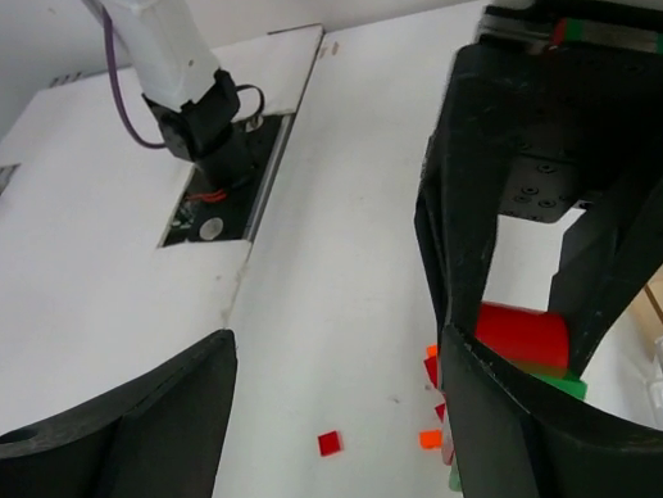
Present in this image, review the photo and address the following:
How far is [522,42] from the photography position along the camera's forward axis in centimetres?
13.5

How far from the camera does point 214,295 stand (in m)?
0.526

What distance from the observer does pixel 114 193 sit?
2.321ft

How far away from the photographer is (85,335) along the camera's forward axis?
0.562m

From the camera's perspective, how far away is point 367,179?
0.544m

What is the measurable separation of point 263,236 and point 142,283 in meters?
0.150

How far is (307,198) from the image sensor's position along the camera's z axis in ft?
1.842

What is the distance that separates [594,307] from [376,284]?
0.995ft

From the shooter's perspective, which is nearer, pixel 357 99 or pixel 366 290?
pixel 366 290

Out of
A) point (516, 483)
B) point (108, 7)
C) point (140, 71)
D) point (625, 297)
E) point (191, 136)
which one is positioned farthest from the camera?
point (191, 136)

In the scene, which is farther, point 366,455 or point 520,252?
point 520,252

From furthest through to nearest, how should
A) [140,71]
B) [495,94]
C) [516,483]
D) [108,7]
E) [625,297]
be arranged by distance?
[140,71], [108,7], [625,297], [495,94], [516,483]

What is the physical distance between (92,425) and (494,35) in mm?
130

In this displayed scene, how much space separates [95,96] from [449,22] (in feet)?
2.018

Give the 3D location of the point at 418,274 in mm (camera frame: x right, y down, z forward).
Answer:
(78, 23, 451)

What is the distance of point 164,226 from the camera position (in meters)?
0.625

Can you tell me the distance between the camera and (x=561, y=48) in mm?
128

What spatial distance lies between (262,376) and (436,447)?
0.550 ft

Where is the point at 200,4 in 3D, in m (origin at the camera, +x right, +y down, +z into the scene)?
(-0.196, -0.368, 0.789)

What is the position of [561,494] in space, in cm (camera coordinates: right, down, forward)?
(2.9, 3.1, 6.0)

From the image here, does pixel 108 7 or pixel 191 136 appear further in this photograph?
pixel 191 136

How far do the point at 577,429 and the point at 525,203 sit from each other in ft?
0.471

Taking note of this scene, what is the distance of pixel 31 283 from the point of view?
2.160 ft
